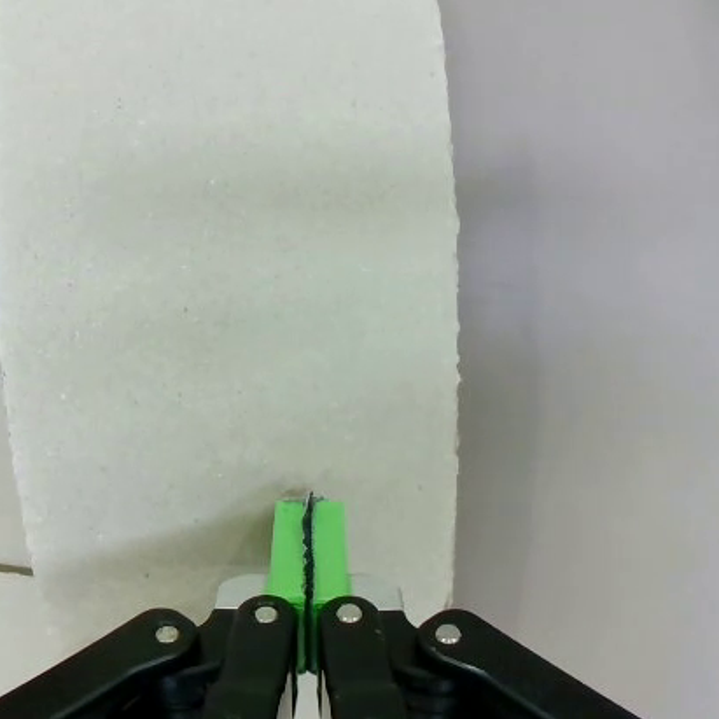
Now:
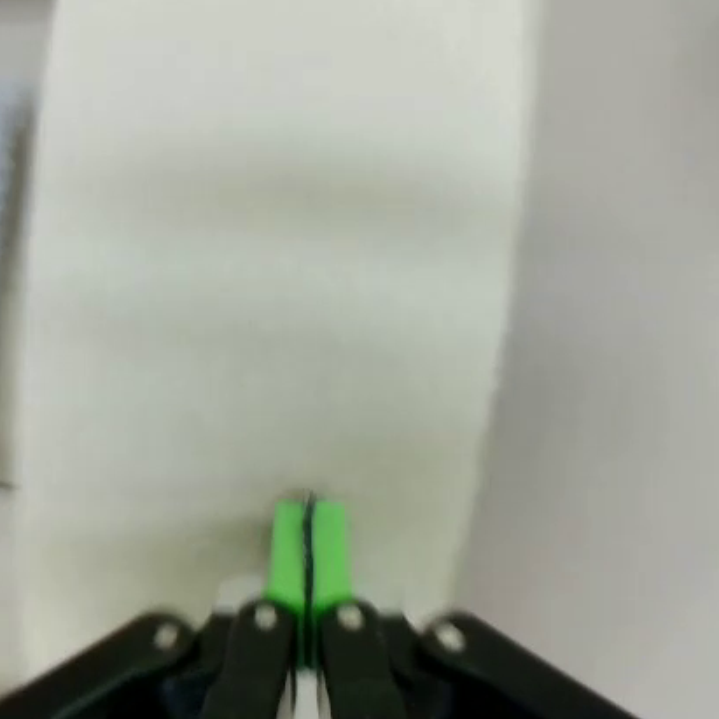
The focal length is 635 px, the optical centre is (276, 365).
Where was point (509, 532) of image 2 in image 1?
[605, 552]
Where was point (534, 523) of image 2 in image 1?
[631, 539]
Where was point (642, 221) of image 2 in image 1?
[703, 180]
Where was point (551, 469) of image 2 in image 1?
[643, 477]
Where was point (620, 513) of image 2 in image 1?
out of view
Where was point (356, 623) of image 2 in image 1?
on the gripper
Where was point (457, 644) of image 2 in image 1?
on the gripper
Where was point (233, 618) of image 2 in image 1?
on the gripper
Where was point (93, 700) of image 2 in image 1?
on the gripper
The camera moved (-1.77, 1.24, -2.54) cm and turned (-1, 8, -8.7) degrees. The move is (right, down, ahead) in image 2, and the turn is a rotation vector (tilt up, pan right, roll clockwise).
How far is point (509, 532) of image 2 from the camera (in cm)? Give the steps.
Same point in image 1: (605, 552)
Lens distortion: too large to triangulate
Depth by eye ≈ 26.5 cm
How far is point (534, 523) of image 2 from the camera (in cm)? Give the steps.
Same point in image 1: (631, 539)
Lens distortion: too large to triangulate
Depth by eye ≈ 26.4 cm
